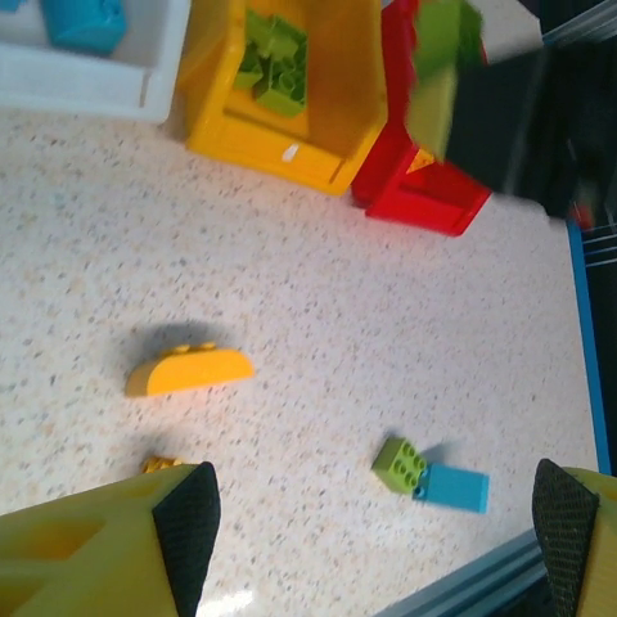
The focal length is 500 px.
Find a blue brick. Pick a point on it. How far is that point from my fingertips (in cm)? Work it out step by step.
Where the fingertips would meet: pixel (376, 491), depth ≈ 9.3 cm
Blue brick: pixel (451, 487), depth ≈ 40.9 cm
Forward = object depth - fingertip depth = 40.9 - 9.3 = 31.6 cm
Right of the fingertips ≈ 6.6 cm
Down from the fingertips ≈ 11.3 cm
Straight-line distance = sqrt(forward^2 + right^2 + down^2) = sqrt(31.6^2 + 6.6^2 + 11.3^2) = 34.2 cm
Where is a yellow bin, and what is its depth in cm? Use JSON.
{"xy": [348, 61], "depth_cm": 36.6}
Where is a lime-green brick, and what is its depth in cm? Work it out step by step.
Position in the image: (400, 465)
Opposite edges: (388, 487), (411, 445)
Size in pixels = sqrt((411 - 388)^2 + (487 - 445)^2) = 48 px
Actual size ≈ 3.7 cm
Depth = focal length * actual size / size in pixels = 500 * 3.7 / 48 = 38.5 cm
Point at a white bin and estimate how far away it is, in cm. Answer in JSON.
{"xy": [12, 67], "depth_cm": 22.1}
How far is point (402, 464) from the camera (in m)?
0.383
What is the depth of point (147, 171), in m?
0.300
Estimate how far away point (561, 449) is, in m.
0.613
